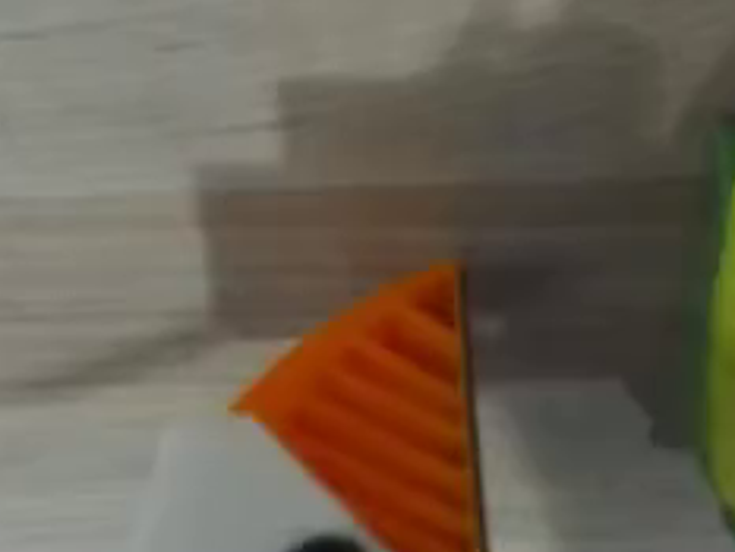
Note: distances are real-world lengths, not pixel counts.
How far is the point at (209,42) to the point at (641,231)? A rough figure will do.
0.08 m.
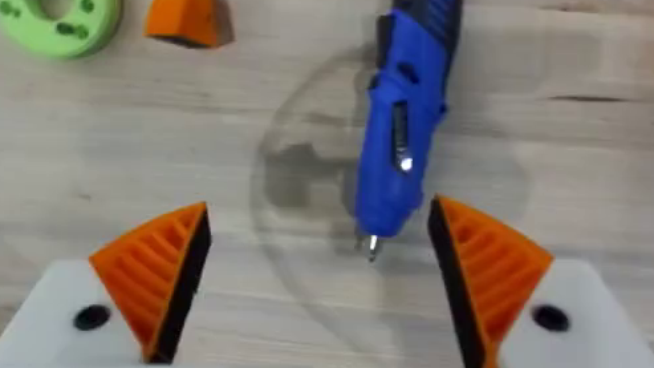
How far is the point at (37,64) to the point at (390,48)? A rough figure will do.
0.27 m.
